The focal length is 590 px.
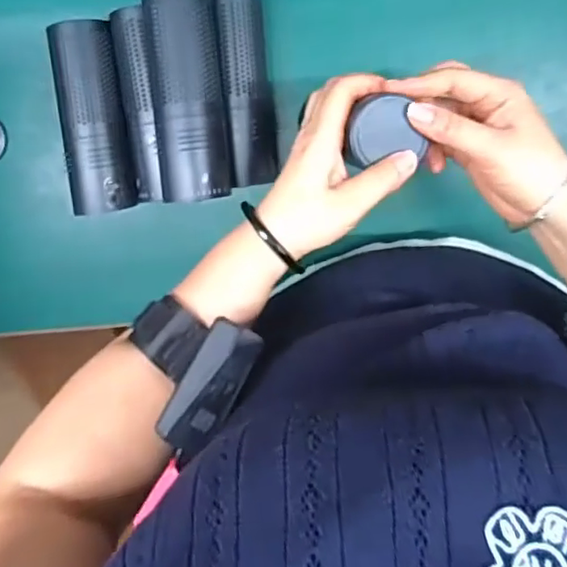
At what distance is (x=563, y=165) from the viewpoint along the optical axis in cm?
36.1

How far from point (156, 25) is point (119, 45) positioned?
6.6cm

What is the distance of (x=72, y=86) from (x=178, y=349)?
0.262 meters

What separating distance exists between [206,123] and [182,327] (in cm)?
16.8

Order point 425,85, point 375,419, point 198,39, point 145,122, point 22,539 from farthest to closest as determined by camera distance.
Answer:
point 145,122 → point 198,39 → point 425,85 → point 22,539 → point 375,419

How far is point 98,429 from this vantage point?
346mm

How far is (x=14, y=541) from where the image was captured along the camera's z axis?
32.6cm

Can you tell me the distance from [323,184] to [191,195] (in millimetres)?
126

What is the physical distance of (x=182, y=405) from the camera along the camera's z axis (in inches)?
13.31

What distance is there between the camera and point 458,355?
0.290 metres

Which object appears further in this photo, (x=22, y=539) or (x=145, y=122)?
(x=145, y=122)

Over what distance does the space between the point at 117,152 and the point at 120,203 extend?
44 mm

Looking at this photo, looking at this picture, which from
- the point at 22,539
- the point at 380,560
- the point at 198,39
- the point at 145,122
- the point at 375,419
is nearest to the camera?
the point at 380,560

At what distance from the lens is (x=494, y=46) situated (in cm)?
51.0

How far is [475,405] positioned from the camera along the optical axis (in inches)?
8.89

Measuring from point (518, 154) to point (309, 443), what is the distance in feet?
0.768

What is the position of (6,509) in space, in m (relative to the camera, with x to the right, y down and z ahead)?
(-0.139, 0.108, 0.331)

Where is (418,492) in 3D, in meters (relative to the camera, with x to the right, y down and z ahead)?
(0.042, 0.061, 0.202)

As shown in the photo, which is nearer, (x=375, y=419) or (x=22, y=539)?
(x=375, y=419)

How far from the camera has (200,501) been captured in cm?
21.2

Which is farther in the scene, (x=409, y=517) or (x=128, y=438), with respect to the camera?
(x=128, y=438)

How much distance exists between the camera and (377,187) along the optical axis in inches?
14.42

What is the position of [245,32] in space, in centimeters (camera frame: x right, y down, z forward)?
(-3.1, -21.1, 46.3)
